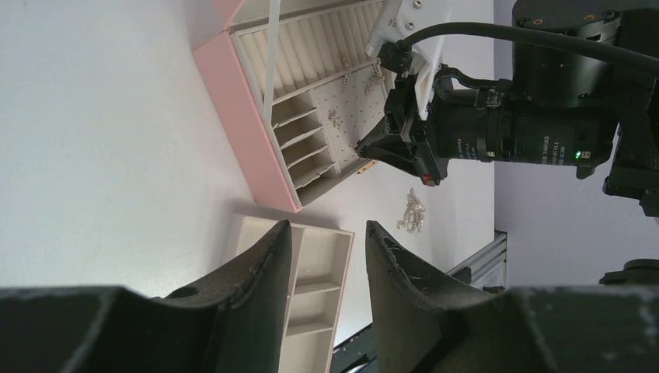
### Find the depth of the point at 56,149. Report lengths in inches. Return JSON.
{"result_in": 10.3}

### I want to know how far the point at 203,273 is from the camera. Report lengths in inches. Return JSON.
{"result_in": 13.7}

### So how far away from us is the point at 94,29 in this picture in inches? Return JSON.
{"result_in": 10.7}

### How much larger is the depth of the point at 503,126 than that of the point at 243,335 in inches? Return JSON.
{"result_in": 6.8}

